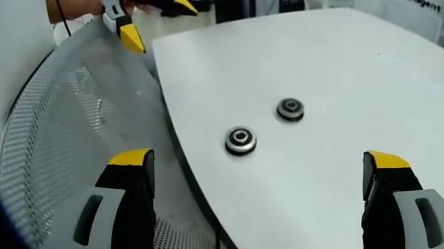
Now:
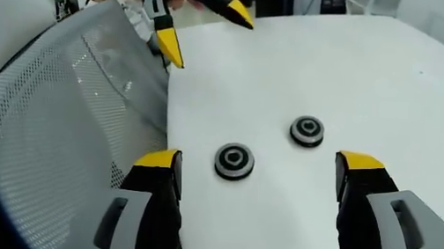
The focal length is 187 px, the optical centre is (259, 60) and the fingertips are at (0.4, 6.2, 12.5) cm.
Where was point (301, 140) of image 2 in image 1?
[287, 116]
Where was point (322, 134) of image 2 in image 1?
[303, 109]
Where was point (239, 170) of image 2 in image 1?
[246, 146]
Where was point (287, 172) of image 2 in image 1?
[282, 142]
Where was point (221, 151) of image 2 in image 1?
[230, 133]
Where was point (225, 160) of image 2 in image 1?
[234, 139]
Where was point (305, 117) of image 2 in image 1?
[287, 99]
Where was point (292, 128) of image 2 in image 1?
[278, 108]
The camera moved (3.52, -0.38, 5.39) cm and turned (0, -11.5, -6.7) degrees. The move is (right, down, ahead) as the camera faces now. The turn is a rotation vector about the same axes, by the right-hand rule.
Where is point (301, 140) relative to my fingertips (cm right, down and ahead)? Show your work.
Match in image 1: (287, 116)
Lens distortion: too large to triangulate
Depth by eye: about 20.3 cm
Right of the camera: about 5.0 cm
Down from the camera: about 9.5 cm
From the fingertips = (right, down, depth) - fingertips = (5.0, 9.5, 20.3) - (0.4, 6.2, 12.5) = (4.6, 3.3, 7.8) cm
Would closing now pinch that exact spot? no
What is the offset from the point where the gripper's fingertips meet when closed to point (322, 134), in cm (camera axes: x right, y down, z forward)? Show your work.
Match in image 1: (303, 109)
Lens distortion: too large to triangulate
Depth by eye: about 20.7 cm
Right of the camera: about 7.8 cm
Down from the camera: about 9.0 cm
From the fingertips = (right, down, depth) - fingertips = (7.8, 9.0, 20.7) - (0.4, 6.2, 12.5) = (7.4, 2.8, 8.2) cm
Would closing now pinch that exact spot? no
